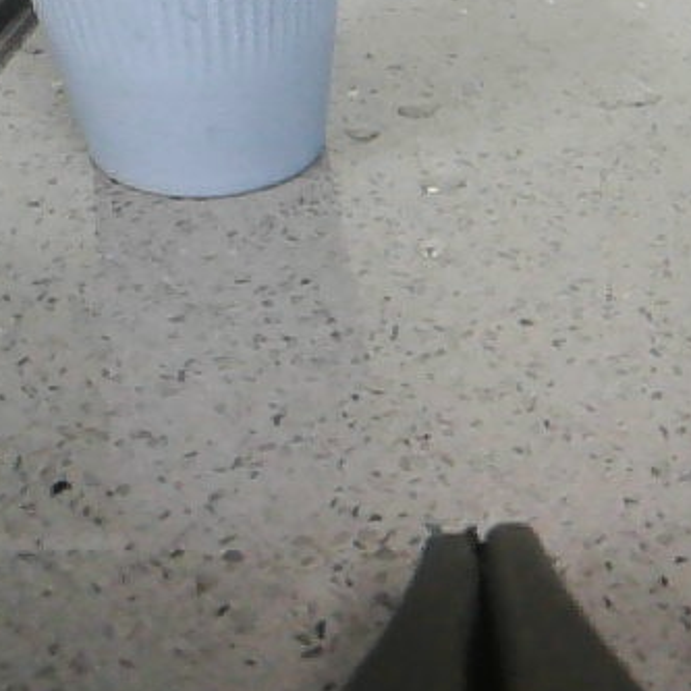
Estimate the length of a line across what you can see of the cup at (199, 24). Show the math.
Actual size ≈ 5.9 cm
Edges: (42, 24), (335, 24)
Size in the image = 335 - 42 = 293 px
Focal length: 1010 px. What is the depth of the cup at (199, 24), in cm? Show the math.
Depth = focal length · actual size / size in the image = 1010 · 5.9 / 293 = 20.3 cm
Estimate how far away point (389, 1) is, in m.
0.332
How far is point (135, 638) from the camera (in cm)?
13.6
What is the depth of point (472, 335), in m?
0.193
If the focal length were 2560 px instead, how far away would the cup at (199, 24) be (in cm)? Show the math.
Depth = focal length · actual size / size in the image = 2560 · 5.9 / 293 = 51.5 cm
